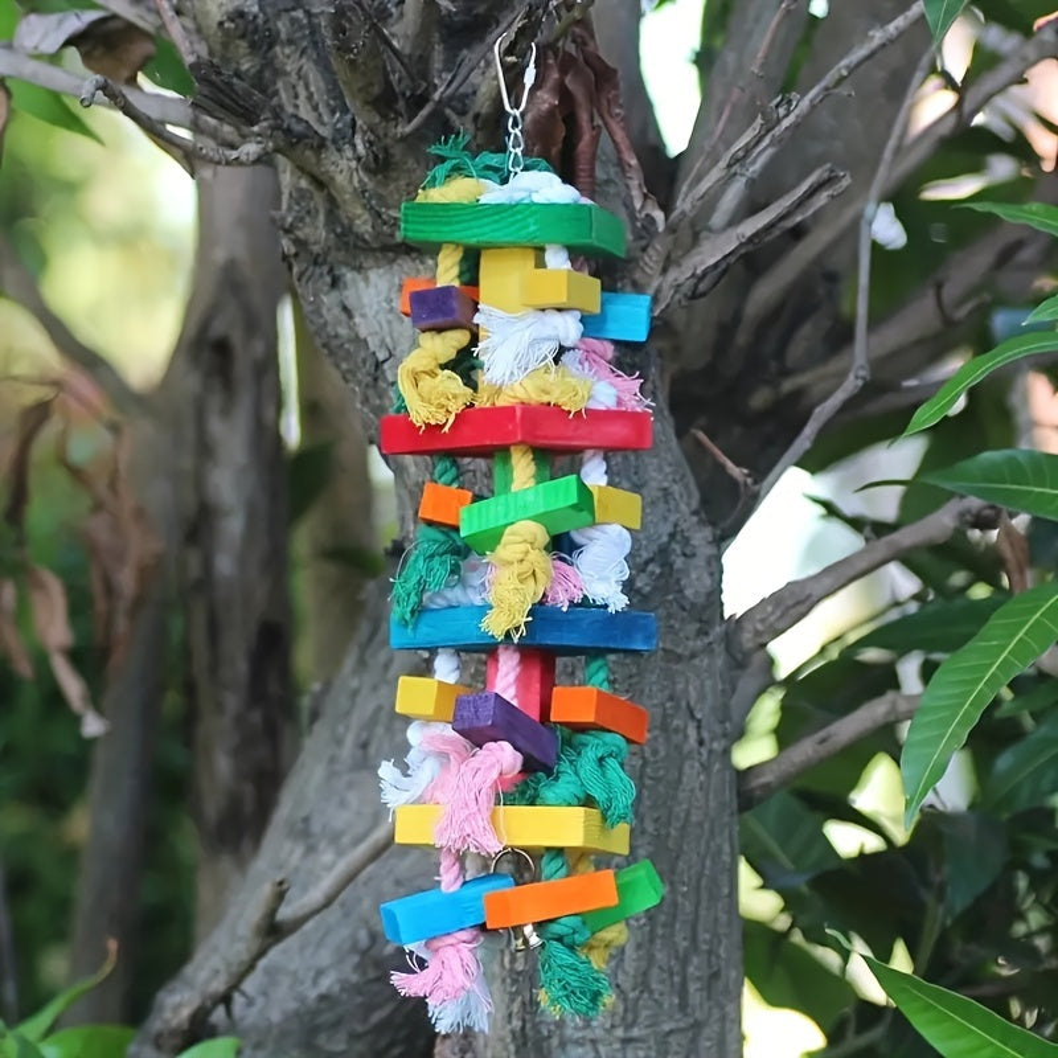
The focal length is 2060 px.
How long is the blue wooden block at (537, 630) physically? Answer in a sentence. The maximum extent of the blue wooden block at (537, 630) is roughly 108 millimeters.
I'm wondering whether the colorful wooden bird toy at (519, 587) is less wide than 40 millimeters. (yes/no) no
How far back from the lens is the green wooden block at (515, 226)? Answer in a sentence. The estimated depth of the green wooden block at (515, 226) from the camera is 836 millimeters.
